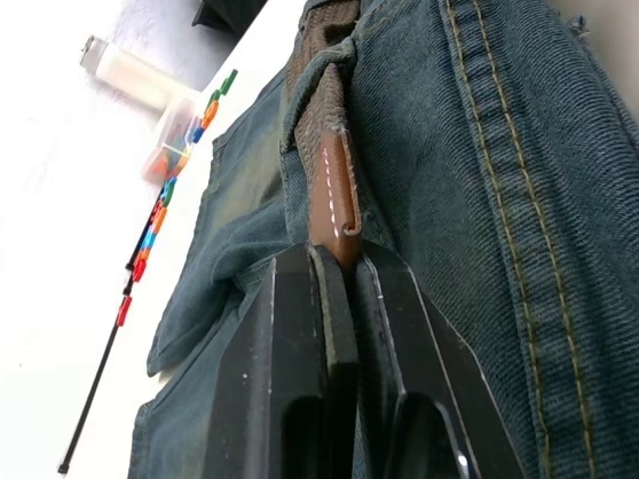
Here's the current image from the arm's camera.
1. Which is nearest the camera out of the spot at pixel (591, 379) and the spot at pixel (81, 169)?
The spot at pixel (591, 379)
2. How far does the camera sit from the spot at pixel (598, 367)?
3 in
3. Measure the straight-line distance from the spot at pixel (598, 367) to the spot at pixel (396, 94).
4 in
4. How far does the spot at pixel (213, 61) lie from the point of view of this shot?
34 in
